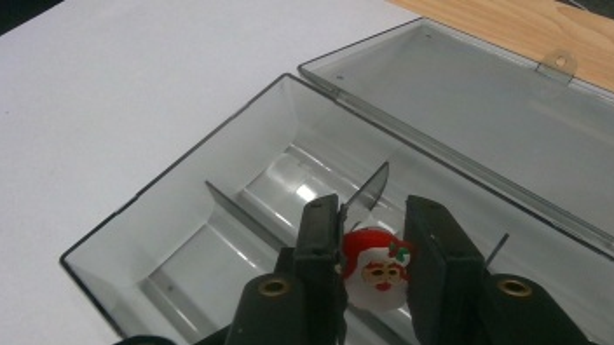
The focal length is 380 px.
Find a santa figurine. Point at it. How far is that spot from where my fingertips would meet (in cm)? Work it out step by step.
Where the fingertips would meet: pixel (364, 230), depth ≈ 11.2 cm
Santa figurine: pixel (377, 253), depth ≈ 9.0 cm
Ahead = object depth - fingertip depth = 9.0 - 11.2 = -2.2 cm
Right of the fingertips ≈ 0.1 cm
Down from the fingertips ≈ 0.4 cm
Total distance = √(ahead² + right² + down²) = √((-2.2)² + 0.1² + 0.4²) = 2.2 cm
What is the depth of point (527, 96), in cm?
21.9
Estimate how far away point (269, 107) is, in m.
0.182
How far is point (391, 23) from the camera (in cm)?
26.6
